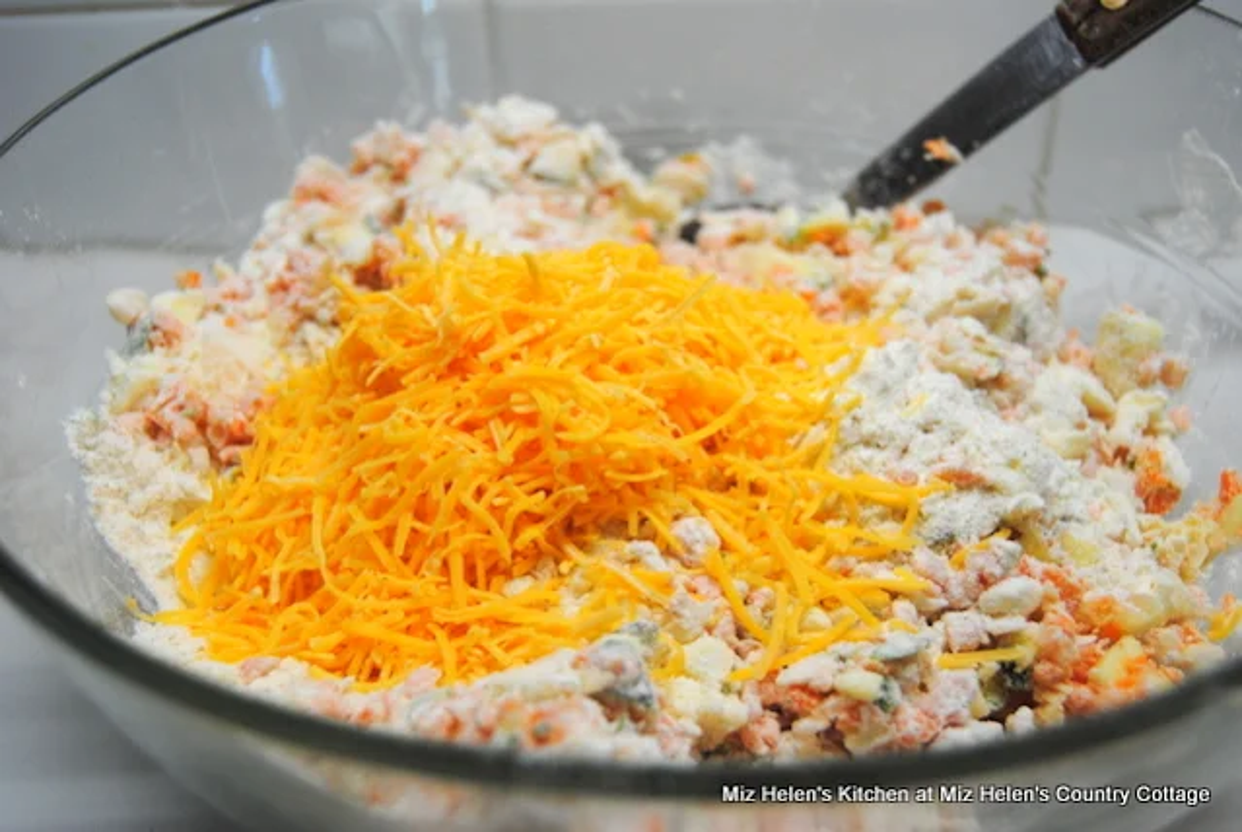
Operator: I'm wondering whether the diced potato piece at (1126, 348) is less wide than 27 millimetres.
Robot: yes
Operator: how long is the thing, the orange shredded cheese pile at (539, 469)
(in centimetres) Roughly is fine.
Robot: It's 14 centimetres long.
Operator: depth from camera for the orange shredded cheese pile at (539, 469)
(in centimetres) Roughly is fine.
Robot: It's about 30 centimetres away.
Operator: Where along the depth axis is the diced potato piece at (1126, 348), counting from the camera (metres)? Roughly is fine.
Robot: Maybe 0.36 metres.
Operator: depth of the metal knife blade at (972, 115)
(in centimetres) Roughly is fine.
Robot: It's 37 centimetres away.
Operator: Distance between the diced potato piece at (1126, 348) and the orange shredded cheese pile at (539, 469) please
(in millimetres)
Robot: It's about 138 millimetres.
